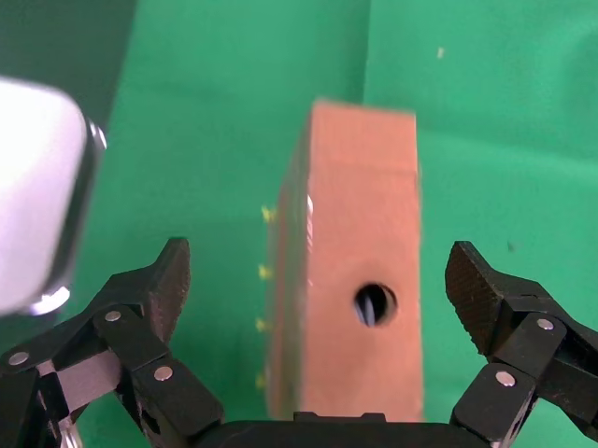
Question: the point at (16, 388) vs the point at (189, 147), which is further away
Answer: The point at (189, 147) is deeper.

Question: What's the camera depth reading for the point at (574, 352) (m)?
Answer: The camera is 0.100 metres from the point at (574, 352).

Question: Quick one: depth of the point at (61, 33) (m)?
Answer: About 0.443 metres from the camera.

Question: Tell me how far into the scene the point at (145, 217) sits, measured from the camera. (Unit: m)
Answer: It's roughly 0.405 metres from the lens.

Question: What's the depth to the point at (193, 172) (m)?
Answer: 0.418 metres, roughly.

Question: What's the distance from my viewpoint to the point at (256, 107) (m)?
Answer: Estimated at 0.436 metres.

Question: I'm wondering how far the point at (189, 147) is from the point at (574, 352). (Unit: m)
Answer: Somewhere around 0.387 metres.

